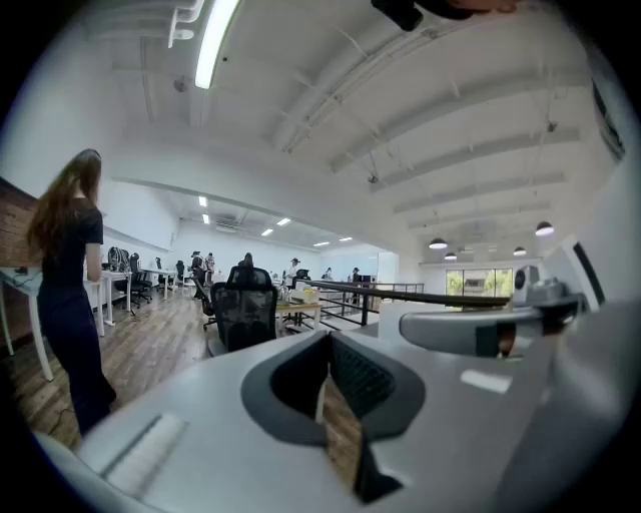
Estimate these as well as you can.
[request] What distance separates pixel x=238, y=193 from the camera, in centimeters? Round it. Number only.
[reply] 212
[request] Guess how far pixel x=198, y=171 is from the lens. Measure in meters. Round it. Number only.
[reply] 1.70
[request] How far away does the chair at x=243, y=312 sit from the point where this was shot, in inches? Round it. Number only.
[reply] 39
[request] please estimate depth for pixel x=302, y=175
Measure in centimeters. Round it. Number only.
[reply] 290
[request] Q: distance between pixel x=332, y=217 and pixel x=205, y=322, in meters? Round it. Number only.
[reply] 3.47
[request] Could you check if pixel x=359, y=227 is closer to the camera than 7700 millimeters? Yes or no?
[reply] yes
